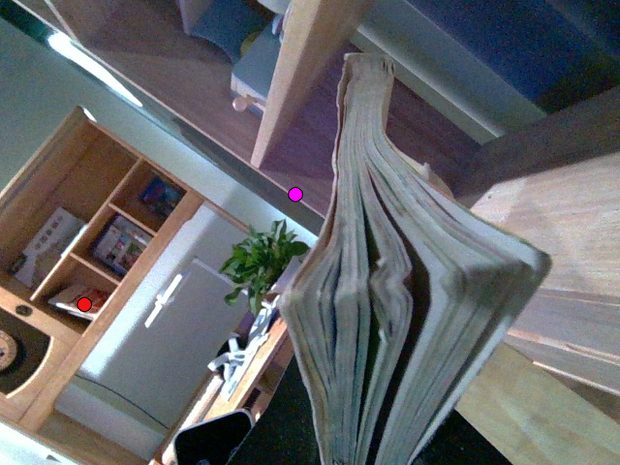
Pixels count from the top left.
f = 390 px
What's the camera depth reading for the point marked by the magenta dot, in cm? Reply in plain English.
Looks like 63.8 centimetres.
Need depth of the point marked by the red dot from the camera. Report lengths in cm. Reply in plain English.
The camera is 147.4 centimetres from the point marked by the red dot.
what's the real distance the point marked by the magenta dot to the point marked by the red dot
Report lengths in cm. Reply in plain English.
They're about 123.3 centimetres apart.
